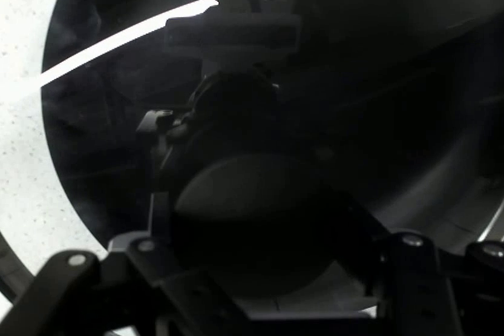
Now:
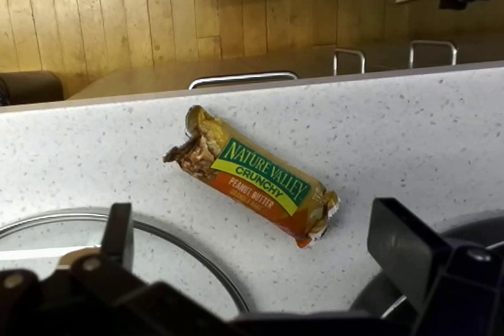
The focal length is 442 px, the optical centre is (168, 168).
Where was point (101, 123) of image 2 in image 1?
out of view
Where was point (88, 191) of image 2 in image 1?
out of view
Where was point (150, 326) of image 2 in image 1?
on the gripper
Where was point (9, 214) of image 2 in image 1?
out of view
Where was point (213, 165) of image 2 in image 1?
out of view
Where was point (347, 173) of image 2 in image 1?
out of view
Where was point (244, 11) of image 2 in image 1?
out of view
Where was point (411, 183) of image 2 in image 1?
out of view
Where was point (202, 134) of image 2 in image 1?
out of view
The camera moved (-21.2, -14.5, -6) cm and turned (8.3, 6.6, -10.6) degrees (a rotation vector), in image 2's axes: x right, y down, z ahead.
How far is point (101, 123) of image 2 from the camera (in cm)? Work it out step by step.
Match in image 1: out of view, so can't triangulate
Depth by eye ~ 31.2 cm
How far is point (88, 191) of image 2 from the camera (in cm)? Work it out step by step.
Match in image 1: out of view, so can't triangulate
Depth by eye ~ 32.7 cm
